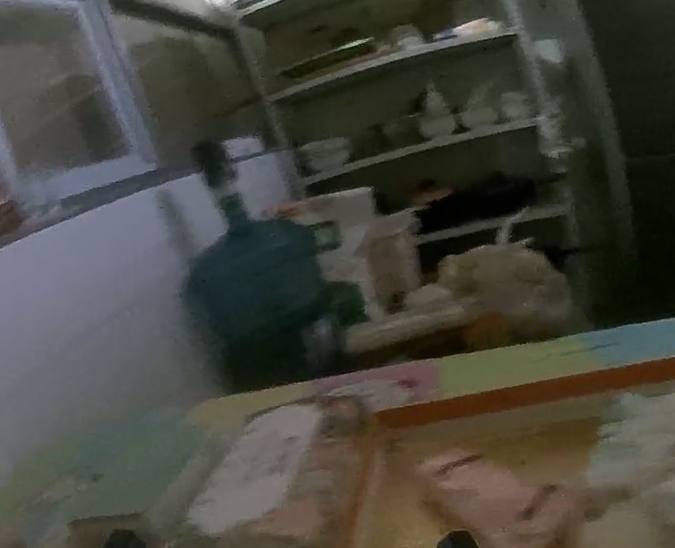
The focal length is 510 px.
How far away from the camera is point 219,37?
2.041m

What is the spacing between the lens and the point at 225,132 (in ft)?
5.737

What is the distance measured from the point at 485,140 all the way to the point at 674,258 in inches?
33.19

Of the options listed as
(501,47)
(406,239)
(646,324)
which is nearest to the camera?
(646,324)

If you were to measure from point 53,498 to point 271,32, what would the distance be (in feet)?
6.951

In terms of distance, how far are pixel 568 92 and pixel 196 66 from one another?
4.705 ft

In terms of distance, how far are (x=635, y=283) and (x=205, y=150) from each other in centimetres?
151.6

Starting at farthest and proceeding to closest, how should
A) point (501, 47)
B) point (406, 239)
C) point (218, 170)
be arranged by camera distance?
1. point (501, 47)
2. point (406, 239)
3. point (218, 170)

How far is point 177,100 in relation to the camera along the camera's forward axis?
1.473 metres

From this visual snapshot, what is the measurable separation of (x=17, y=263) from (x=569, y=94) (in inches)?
79.63

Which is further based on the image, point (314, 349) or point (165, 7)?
point (165, 7)

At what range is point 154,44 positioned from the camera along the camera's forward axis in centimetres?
144.9

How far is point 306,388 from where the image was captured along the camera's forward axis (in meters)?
0.464

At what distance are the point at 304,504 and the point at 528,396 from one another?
15.6cm

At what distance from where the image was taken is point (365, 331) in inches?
40.60

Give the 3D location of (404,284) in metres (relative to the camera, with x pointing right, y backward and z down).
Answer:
(0.189, -1.459, 0.028)

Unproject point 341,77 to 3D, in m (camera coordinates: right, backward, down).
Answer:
(0.027, -1.845, -0.747)

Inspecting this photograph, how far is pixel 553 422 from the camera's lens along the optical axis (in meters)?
0.288

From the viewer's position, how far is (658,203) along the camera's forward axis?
1.546 meters

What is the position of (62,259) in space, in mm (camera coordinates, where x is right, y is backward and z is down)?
(-415, -712, -40)

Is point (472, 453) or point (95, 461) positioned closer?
point (472, 453)

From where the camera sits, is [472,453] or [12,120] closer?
[472,453]

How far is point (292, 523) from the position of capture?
202mm
